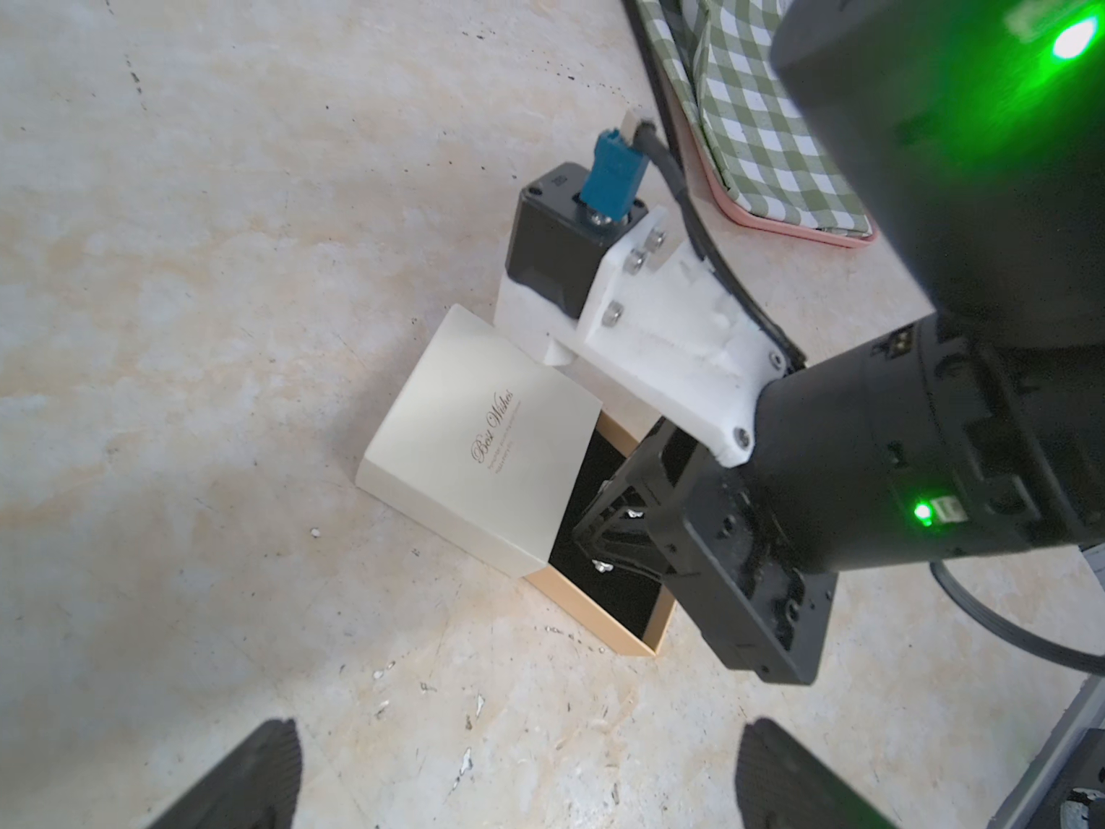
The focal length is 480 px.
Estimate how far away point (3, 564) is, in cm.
17.2
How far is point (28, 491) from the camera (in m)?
0.18
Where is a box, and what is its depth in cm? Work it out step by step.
Pixel: (495, 449)
Edge pixels: (497, 567), (601, 405)
Apparent size = √((601 − 497)² + (567 − 405)²) = 193 px
Physical size ≈ 9.3 cm
Depth = focal length × physical size ÷ apparent size = 480 × 9.3 ÷ 193 = 23.1 cm
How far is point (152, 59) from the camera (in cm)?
26.0
